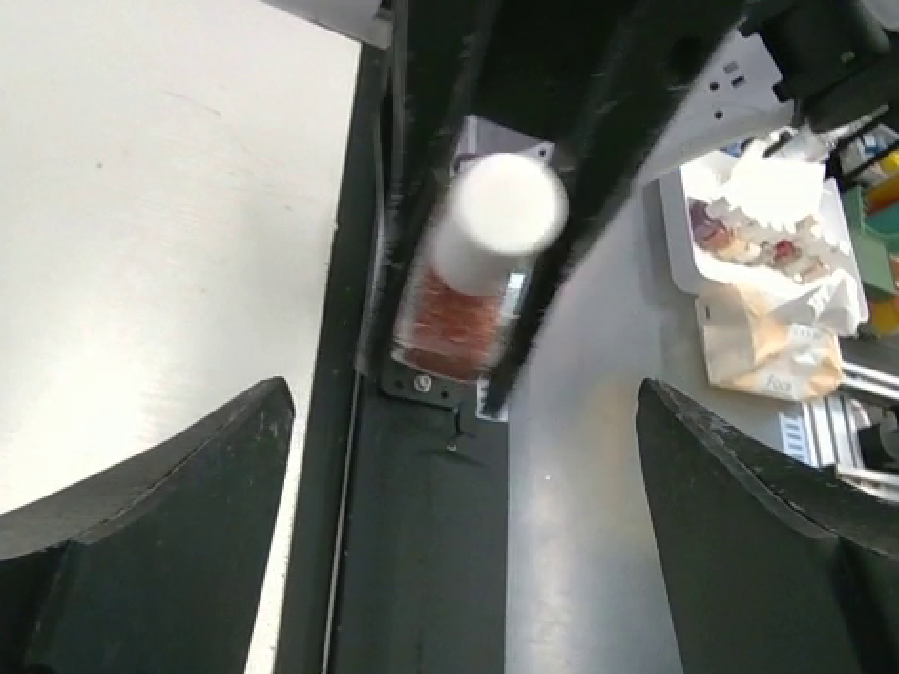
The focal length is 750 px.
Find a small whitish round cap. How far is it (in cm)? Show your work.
Position in the image: (502, 214)
Endpoints: (457, 179), (526, 258)
Size in pixels = √((526 - 457)² + (258 - 179)²) = 105 px
Physical size ≈ 1.7 cm
Depth = focal length × physical size / size in pixels = 750 × 1.7 / 105 = 12.1 cm
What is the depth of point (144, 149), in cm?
56.8
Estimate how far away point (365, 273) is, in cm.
62.2
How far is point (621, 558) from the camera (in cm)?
63.4
